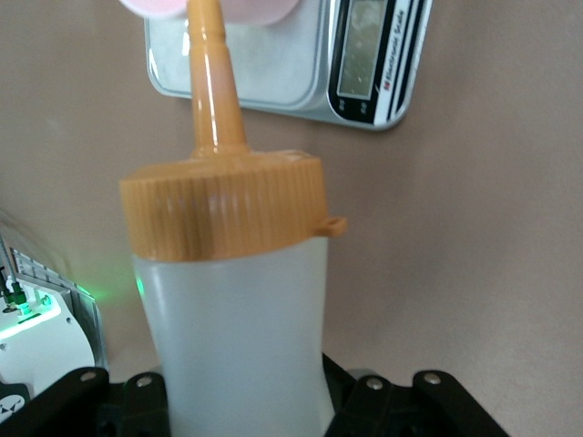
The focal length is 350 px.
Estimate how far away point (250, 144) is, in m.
0.29
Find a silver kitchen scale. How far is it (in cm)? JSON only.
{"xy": [339, 61], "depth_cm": 21.2}
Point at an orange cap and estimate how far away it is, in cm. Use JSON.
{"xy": [230, 202], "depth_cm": 7.0}
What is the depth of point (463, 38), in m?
0.20
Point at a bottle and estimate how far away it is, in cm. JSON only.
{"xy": [231, 227], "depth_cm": 7.1}
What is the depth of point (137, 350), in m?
0.48
